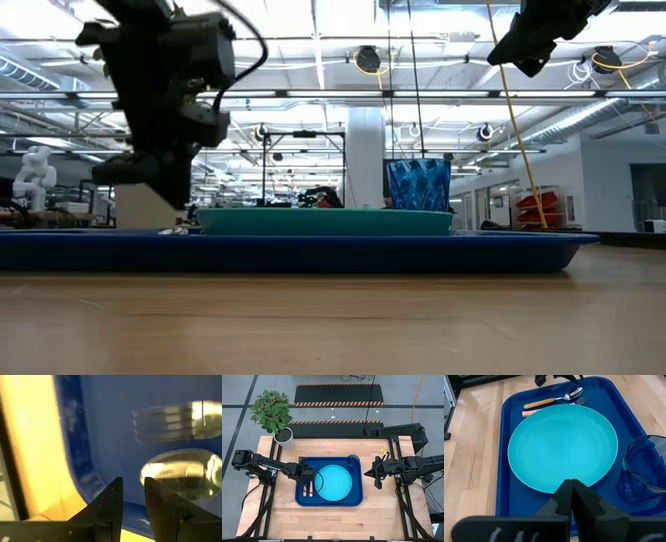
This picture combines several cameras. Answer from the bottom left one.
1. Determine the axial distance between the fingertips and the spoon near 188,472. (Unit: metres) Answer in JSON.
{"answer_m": 0.011}
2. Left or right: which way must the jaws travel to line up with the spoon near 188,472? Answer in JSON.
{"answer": "right"}
